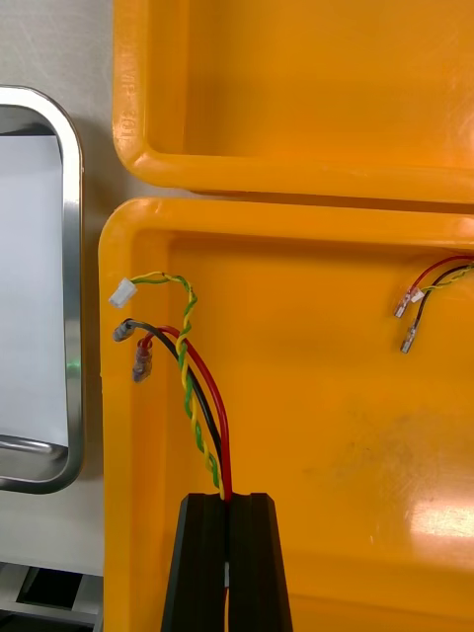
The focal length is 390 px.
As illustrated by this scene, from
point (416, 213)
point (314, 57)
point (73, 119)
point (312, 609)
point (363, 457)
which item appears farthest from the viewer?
point (312, 609)

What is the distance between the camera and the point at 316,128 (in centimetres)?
23.0

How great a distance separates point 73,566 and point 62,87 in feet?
1.177

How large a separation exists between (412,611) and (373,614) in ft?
0.095

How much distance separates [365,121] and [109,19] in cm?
16.6

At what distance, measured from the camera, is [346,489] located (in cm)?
27.5

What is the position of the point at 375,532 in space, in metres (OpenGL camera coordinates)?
(0.107, -0.158, -0.280)

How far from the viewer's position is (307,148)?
233mm

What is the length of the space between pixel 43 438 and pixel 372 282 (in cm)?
26.0

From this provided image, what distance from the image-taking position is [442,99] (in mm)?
221

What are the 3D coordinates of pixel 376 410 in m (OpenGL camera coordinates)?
(0.100, -0.064, -0.261)

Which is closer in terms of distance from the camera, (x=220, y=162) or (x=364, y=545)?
(x=220, y=162)

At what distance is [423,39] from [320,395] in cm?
21.8

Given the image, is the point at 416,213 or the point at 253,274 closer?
the point at 416,213

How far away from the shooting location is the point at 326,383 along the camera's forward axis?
0.856 ft

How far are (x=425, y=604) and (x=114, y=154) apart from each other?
0.390m

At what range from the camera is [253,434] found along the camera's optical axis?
274mm

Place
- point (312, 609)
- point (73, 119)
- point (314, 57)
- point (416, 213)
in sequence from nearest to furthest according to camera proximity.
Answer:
1. point (416, 213)
2. point (314, 57)
3. point (73, 119)
4. point (312, 609)

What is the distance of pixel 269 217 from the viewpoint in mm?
181

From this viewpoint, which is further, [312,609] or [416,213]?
[312,609]

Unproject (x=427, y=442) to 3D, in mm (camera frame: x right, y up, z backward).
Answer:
(135, -86, -263)

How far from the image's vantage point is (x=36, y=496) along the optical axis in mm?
306

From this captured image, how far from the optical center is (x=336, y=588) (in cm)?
29.3
